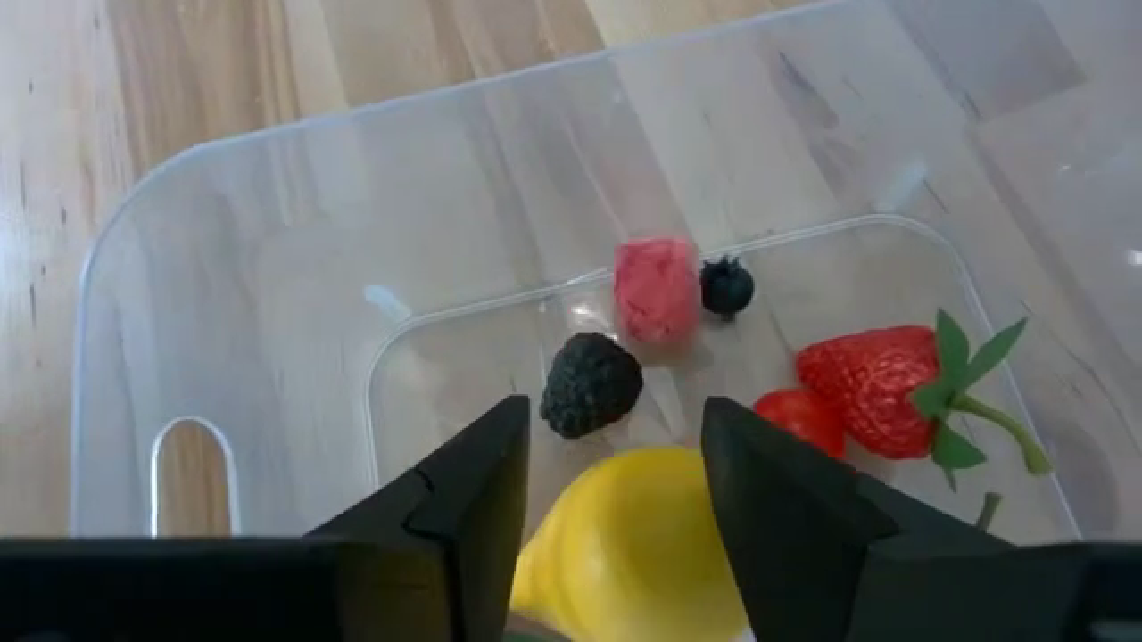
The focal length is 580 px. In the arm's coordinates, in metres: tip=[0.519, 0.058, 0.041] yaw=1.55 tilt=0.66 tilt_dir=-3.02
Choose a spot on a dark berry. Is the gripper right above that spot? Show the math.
Dark berry: at (589, 382)
Spot straight below the gripper: (633, 448)
Gap right in the picture ~ -0.009 m
Gap up in the picture ~ 0.013 m
Picture right, in the arm's axes = (cos(yaw), sin(yaw)) = (cos(1.55), sin(1.55)) = (0.021, 1.000)
Picture up, in the arm's axes = (-sin(yaw), cos(yaw)) = (-1.000, 0.021)
Move = gap right * picture right + gap up * picture up = -0.009 * (0.021, 1.000) + 0.013 * (-1.000, 0.021) = (-0.013, -0.009) m
Goal = tip + move = (0.519, 0.058) + (-0.013, -0.009) = (0.506, 0.049) m
Distance to move = sqrt((-0.013)**2 + (-0.009)**2) = 0.016 m
Lined up (within 0.02 m)? 0.016 < 0.02, so yes
